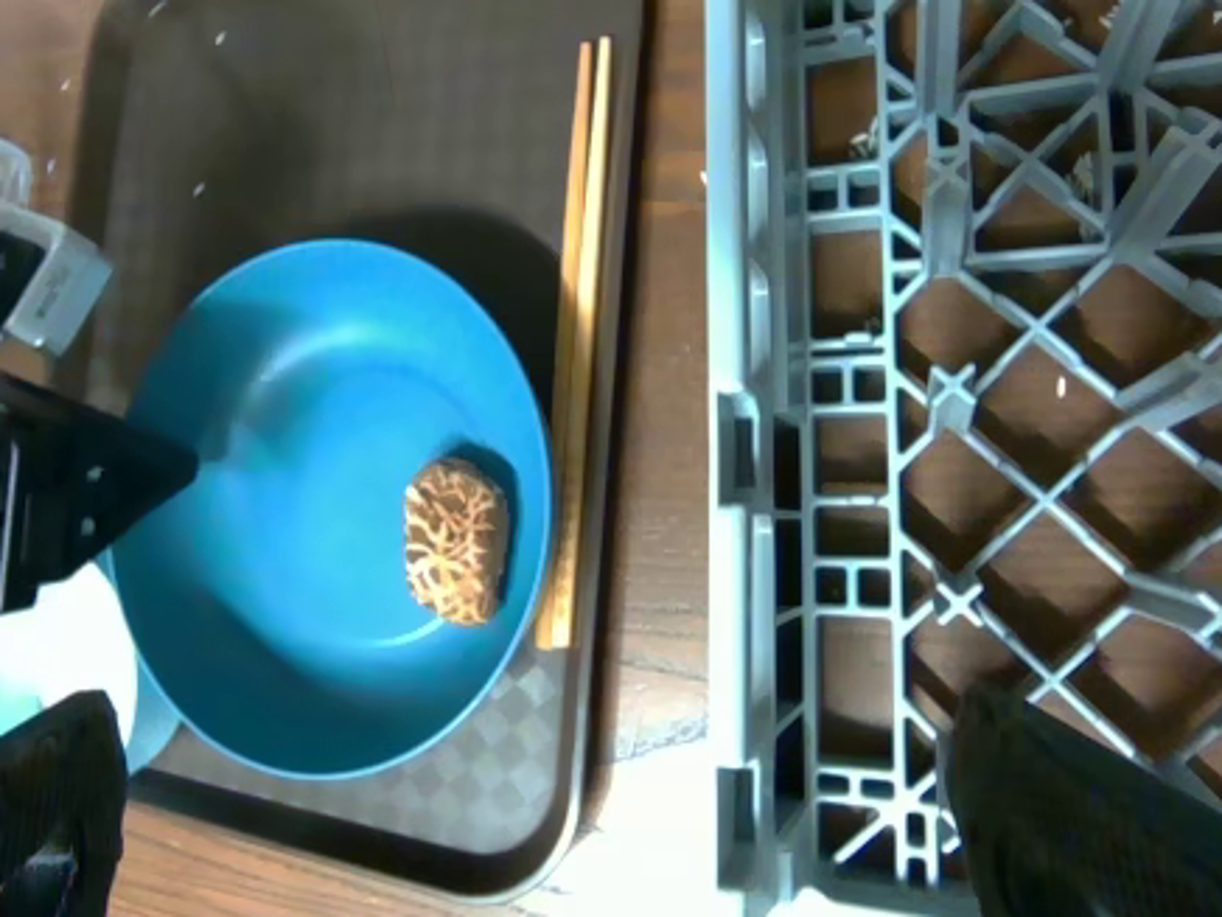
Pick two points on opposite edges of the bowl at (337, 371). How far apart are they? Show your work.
Real size ≈ 20.4 cm
Edges: (304, 778), (368, 244)
Size in the image = √((368 − 304)² + (778 − 244)²) = 538 px
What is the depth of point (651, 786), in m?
0.33
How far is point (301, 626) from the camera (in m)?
0.39
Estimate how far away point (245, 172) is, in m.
0.44
